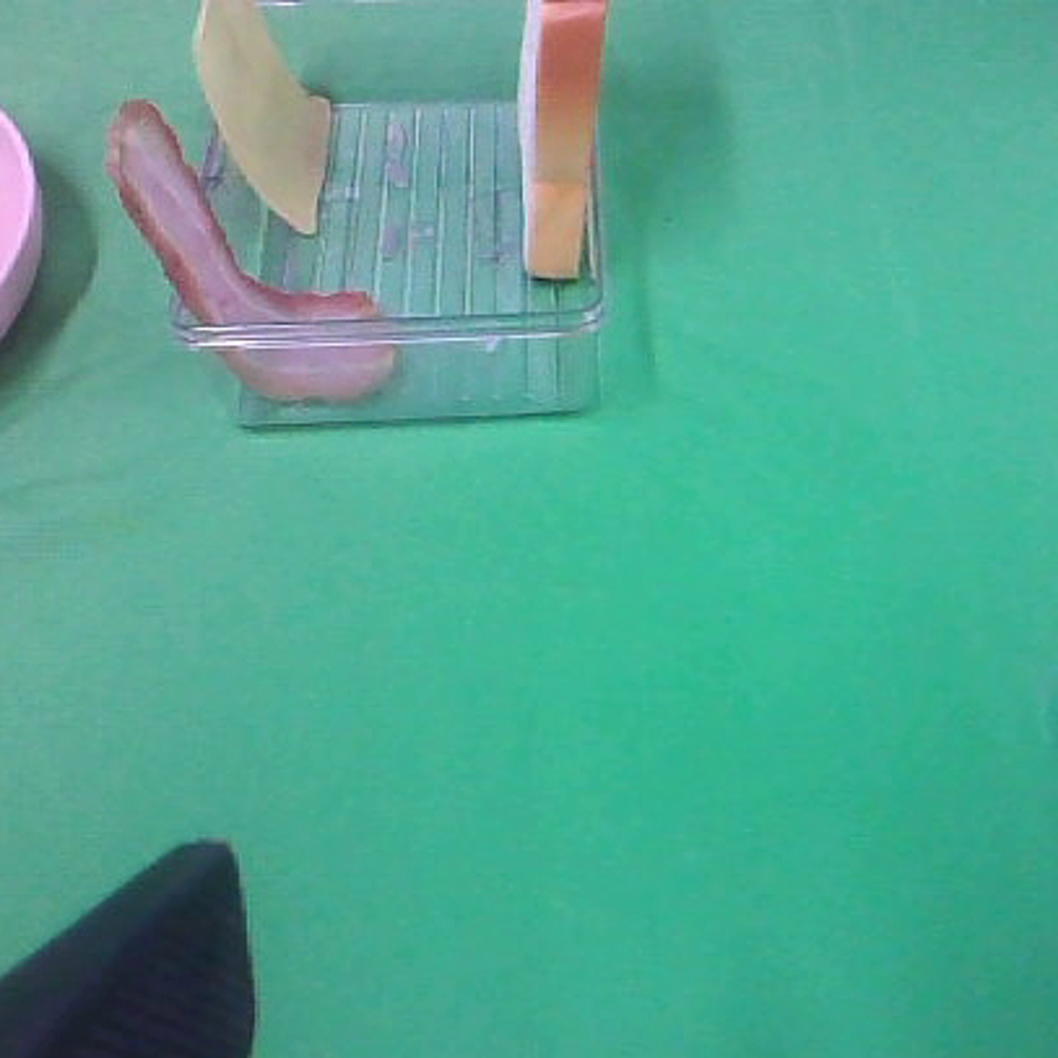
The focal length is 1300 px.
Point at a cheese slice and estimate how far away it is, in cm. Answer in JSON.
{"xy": [565, 37], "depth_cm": 38.6}
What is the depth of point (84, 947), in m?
0.10
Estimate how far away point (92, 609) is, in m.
0.40
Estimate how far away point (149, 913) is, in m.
0.10
